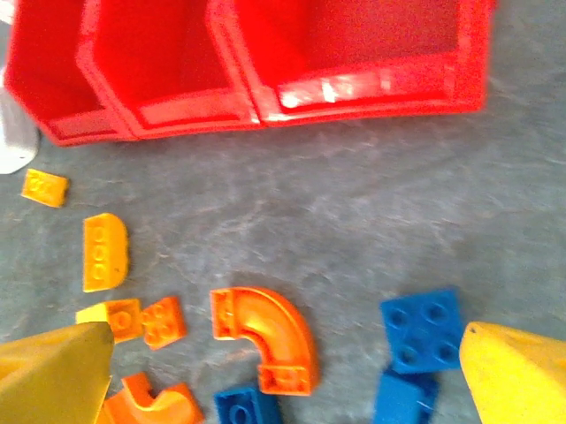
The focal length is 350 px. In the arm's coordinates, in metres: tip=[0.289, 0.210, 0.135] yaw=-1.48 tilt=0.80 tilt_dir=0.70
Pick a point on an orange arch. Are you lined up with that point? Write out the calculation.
Orange arch: pixel (265, 340)
Spot straight below the gripper: (374, 309)
Gap right in the picture: about -0.080 m
Gap up in the picture: about -0.027 m
Picture right, in the arm's axes = (cos(yaw), sin(yaw)) = (cos(-1.48), sin(-1.48)) = (0.091, -0.996)
Picture up, in the arm's axes = (-sin(yaw), cos(yaw)) = (0.996, 0.091)
Move = gap right * picture right + gap up * picture up = -0.080 * (0.091, -0.996) + (-0.027) * (0.996, 0.091) = (-0.034, 0.077) m
New position = tip + move = (0.289, 0.210) + (-0.034, 0.077) = (0.255, 0.287) m
Distance to move = sqrt((-0.034)^2 + 0.077^2) = 0.084 m
Lined up (within 0.02 m)? 0.084 >= 0.02, so no
